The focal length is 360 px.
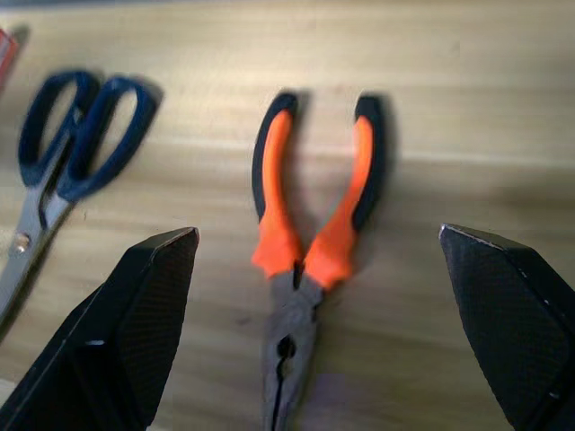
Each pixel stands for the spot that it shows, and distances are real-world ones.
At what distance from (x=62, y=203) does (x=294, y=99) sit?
14.2 cm

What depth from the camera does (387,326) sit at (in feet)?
0.449

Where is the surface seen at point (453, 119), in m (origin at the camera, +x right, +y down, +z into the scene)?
(0.076, -0.042, 0.158)

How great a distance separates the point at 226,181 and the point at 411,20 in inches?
4.86

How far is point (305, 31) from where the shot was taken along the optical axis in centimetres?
19.2

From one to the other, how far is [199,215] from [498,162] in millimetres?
136

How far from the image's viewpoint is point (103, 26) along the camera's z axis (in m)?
0.235

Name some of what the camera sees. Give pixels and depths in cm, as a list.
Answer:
- pliers [332,247]: 14.5 cm

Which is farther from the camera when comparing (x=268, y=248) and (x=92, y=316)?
(x=268, y=248)

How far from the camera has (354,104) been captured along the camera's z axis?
0.564 ft

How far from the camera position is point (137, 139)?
199mm

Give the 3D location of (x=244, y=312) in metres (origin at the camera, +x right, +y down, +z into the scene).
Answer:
(-0.016, 0.042, 0.153)

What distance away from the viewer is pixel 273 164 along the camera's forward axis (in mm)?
165

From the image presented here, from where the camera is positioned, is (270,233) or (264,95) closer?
(270,233)

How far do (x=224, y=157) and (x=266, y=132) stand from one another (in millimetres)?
27

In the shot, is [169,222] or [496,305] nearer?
[496,305]

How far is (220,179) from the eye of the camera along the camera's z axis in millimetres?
178

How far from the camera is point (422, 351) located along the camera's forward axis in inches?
5.11
